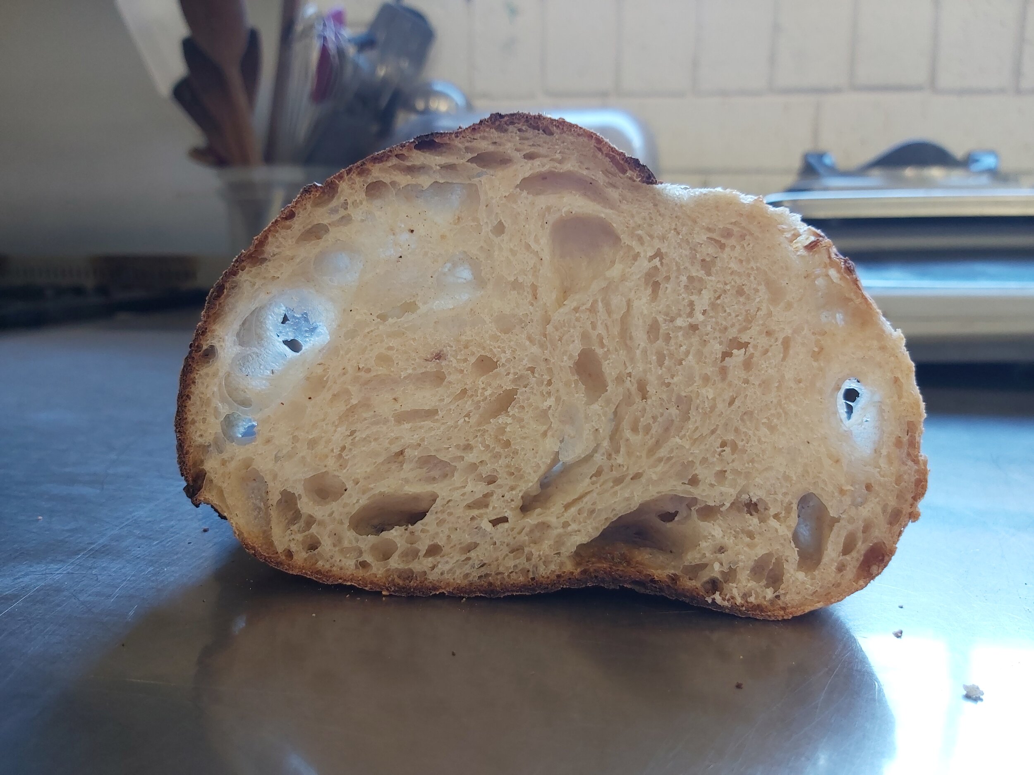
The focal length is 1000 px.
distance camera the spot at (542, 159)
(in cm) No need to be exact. 18 cm
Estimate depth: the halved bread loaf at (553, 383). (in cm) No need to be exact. 19 cm
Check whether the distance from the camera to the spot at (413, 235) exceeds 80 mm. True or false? True
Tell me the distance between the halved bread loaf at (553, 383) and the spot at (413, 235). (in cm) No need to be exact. 4 cm
